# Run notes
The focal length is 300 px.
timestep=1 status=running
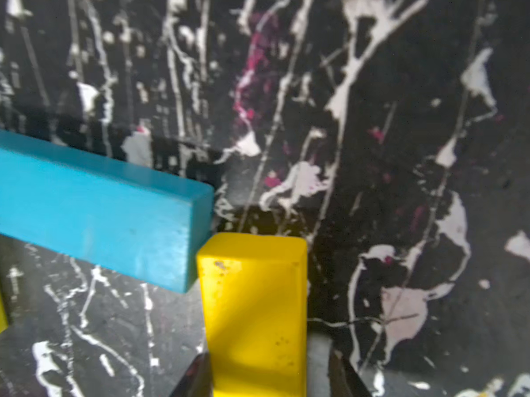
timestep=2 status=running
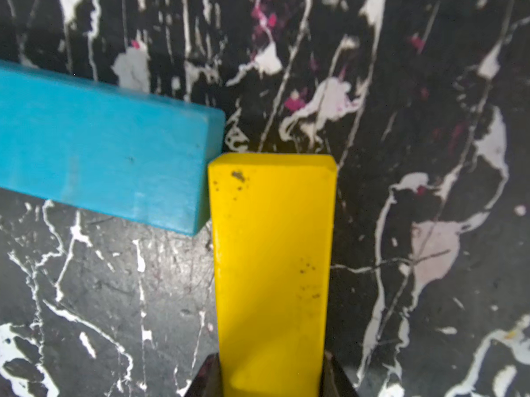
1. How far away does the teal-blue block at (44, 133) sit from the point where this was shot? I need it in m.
It's about 0.074 m away.
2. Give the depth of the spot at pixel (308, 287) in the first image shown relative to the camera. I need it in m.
0.095 m, roughly.
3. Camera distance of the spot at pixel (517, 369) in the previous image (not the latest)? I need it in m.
Close to 0.085 m.
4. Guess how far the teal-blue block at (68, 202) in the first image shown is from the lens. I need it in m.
0.091 m or so.
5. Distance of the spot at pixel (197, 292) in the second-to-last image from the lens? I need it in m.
Around 0.107 m.
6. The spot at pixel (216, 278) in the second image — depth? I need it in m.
0.078 m from the camera.
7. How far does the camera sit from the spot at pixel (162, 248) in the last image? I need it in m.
The spot at pixel (162, 248) in the last image sits about 0.097 m away.
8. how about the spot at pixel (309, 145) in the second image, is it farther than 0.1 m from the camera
Nope.
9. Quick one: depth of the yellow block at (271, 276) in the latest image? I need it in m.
Roughly 0.075 m.
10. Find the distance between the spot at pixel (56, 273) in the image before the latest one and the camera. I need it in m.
0.123 m from the camera.
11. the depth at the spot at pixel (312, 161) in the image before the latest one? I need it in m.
Its depth is about 0.083 m.
